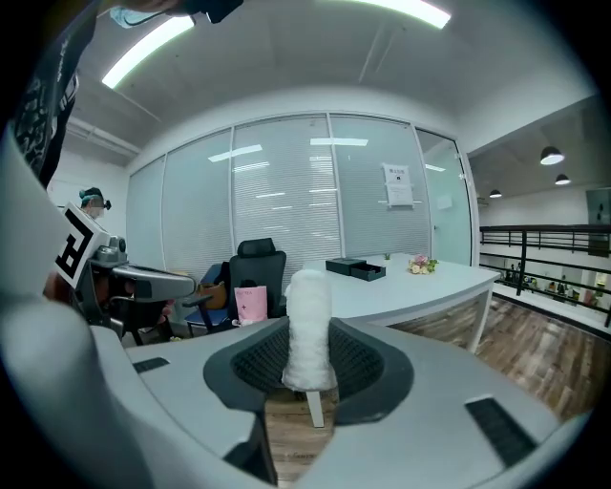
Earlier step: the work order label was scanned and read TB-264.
[request] I need to know which is nearer the camera, the spot at (x=335, y=158) or the white fluffy roll at (x=310, y=320).
[reply] The white fluffy roll at (x=310, y=320).
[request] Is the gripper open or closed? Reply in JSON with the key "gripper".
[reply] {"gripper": "open"}
[request] please estimate depth for the spot at (x=250, y=230)
Roughly is fine.
[reply] 1.4 metres.
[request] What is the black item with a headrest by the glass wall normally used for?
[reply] It is normally used for sitting on.
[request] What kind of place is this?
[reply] An office with glass partitions
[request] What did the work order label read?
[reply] The work order label read TB-264.
